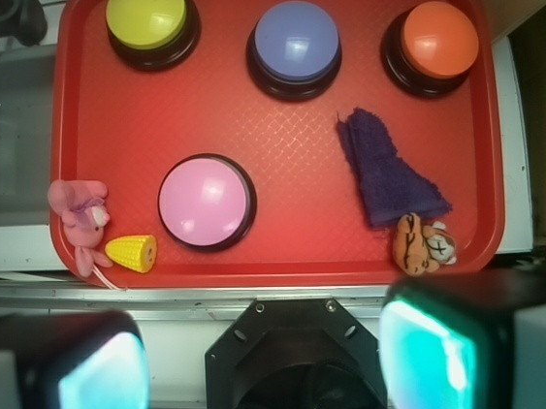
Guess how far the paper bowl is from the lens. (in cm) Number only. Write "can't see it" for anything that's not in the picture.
can't see it
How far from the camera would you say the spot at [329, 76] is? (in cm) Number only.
28.8
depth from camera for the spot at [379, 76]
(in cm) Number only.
30.9
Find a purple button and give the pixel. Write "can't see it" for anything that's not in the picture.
[294, 43]
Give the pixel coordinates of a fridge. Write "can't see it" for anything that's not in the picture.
can't see it
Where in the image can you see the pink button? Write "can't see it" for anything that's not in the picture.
[206, 200]
